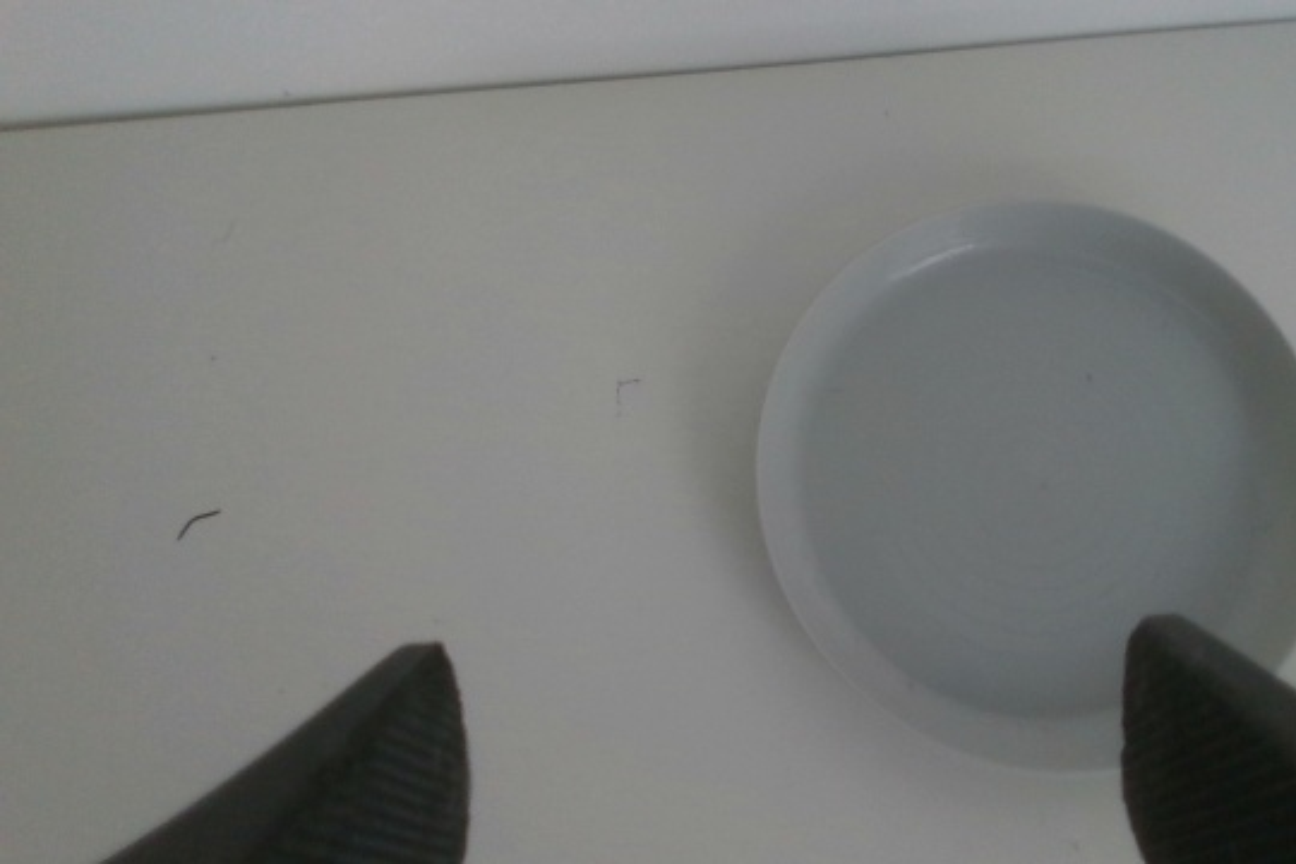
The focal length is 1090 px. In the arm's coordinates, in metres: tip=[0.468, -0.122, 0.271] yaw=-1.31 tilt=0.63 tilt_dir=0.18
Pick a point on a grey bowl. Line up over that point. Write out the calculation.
Grey bowl: at (1050, 476)
Where the gripper would land: (745, 722)
Gap right in the image ≈ 0.107 m
Gap up in the image ≈ 0.080 m
Image right, in the arm's axes = (cos(yaw), sin(yaw)) = (cos(-1.31), sin(-1.31)) = (0.258, -0.966)
Image up, in the arm's axes = (-sin(yaw), cos(yaw)) = (0.966, 0.258)
Move = gap right · image right + gap up · image up = 0.107 · (0.258, -0.966) + 0.080 · (0.966, 0.258) = (0.105, -0.083) m
Target = tip + move = (0.468, -0.122) + (0.105, -0.083) = (0.573, -0.205) m
Length of the move = √(0.105² + (-0.083)²) = 0.134 m
Lined up to begin with (within 0.02 m)? 0.134 ≥ 0.02, so no
